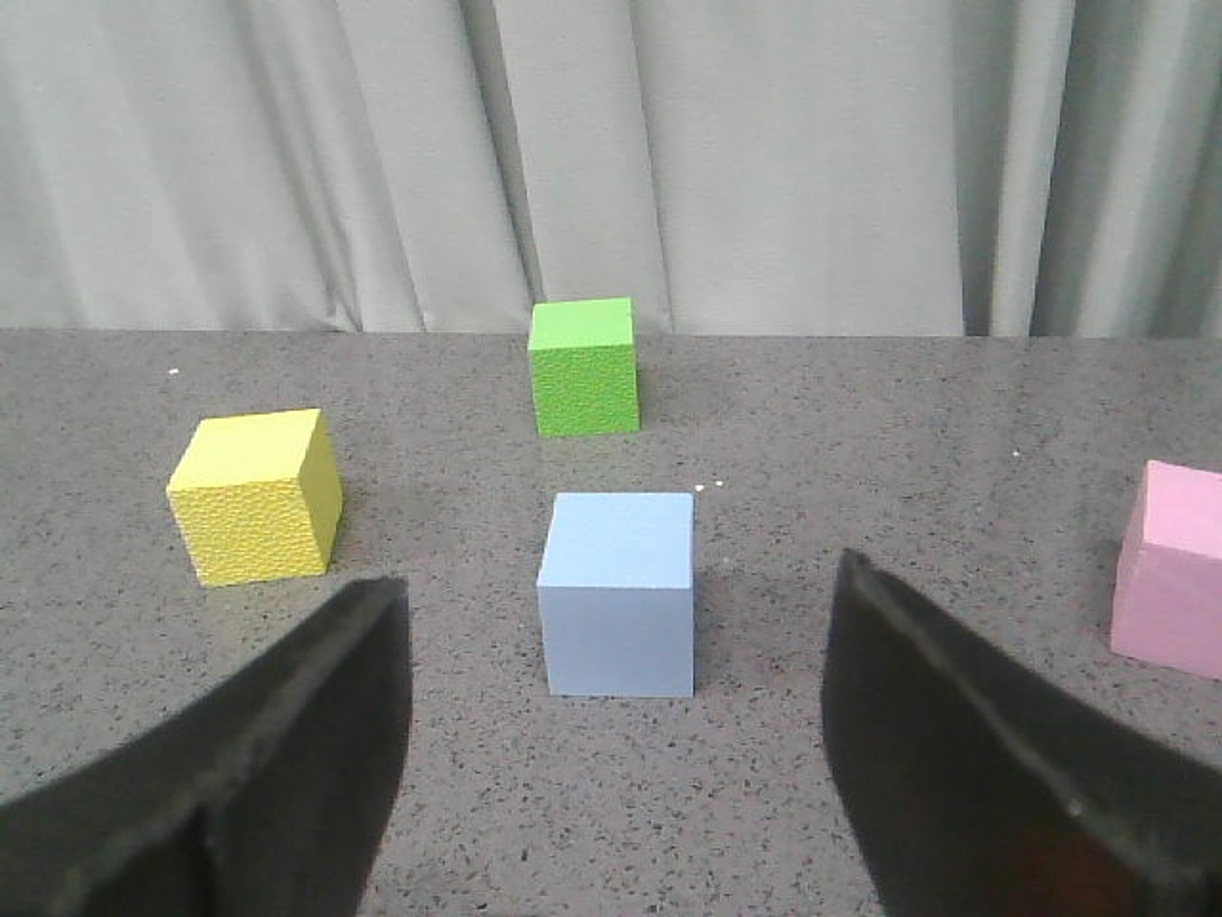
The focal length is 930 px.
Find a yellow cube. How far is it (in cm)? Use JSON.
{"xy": [258, 497], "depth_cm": 43.9}
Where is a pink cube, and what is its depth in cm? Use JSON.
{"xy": [1169, 570], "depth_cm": 36.0}
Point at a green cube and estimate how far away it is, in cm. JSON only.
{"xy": [583, 362], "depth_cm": 53.0}
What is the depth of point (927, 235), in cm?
60.4
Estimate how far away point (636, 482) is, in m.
0.515
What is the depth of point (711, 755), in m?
0.361
